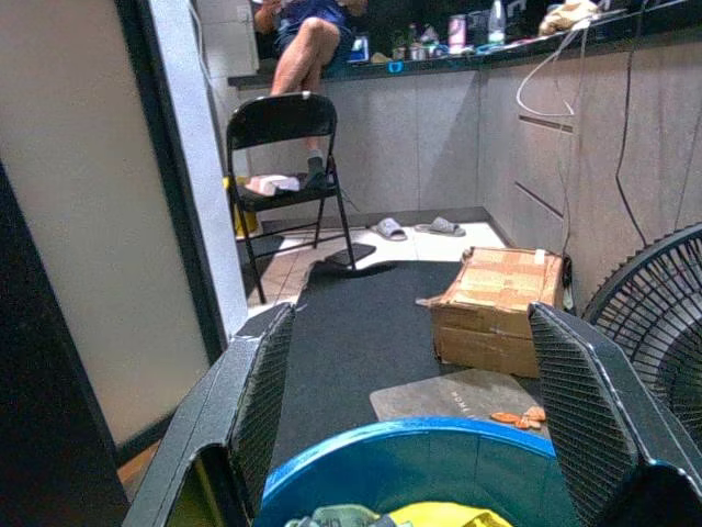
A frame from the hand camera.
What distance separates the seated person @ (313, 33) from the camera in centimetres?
161.9 centimeters
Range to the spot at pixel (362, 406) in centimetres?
106.6 centimeters
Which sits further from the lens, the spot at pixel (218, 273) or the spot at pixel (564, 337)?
the spot at pixel (218, 273)
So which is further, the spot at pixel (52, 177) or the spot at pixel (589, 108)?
the spot at pixel (589, 108)
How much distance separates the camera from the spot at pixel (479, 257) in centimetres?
130.2 centimeters
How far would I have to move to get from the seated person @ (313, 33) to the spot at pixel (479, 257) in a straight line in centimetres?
101.7 centimeters
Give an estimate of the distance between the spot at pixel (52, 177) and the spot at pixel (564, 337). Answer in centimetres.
91.3 centimeters
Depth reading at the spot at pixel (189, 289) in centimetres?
102.3 centimeters
